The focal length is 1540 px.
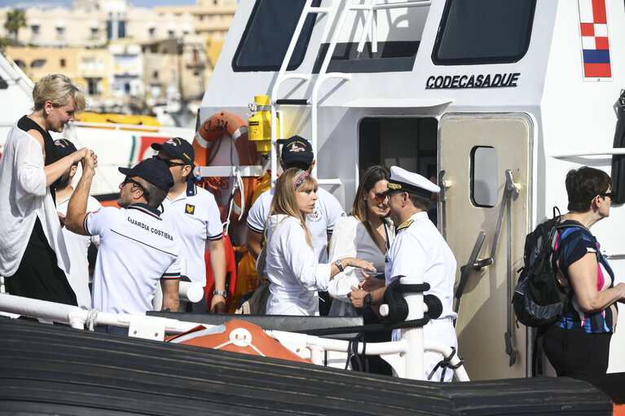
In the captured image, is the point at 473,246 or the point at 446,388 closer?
the point at 446,388

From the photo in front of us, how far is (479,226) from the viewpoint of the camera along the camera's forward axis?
9.29 meters

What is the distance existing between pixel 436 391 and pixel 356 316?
1.94 m

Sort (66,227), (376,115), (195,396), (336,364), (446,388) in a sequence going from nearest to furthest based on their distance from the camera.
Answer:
(195,396), (446,388), (336,364), (66,227), (376,115)

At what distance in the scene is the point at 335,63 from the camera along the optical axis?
38.0ft

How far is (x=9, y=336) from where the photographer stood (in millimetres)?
5305

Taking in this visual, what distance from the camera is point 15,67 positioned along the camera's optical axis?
24.4m

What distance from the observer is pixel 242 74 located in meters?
12.6

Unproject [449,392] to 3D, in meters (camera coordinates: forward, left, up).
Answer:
(5.63, -0.50, -0.68)

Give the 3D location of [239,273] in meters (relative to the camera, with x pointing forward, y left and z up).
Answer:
(11.41, 0.54, -0.49)

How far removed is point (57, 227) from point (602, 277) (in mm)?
2958

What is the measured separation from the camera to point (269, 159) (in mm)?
11781

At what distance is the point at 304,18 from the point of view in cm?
1104

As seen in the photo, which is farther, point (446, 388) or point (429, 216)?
point (429, 216)

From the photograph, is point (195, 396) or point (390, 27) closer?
point (195, 396)

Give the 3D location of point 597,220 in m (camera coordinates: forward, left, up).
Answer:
(7.97, -1.48, -0.06)

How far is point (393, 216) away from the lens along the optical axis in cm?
811

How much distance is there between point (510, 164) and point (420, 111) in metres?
1.23

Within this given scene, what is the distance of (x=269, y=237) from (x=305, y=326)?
1715mm

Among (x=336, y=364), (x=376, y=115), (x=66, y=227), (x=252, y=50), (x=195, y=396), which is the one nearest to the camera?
(x=195, y=396)

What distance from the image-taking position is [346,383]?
5.39 m

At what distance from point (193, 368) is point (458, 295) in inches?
176

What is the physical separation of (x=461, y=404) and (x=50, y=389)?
5.01ft
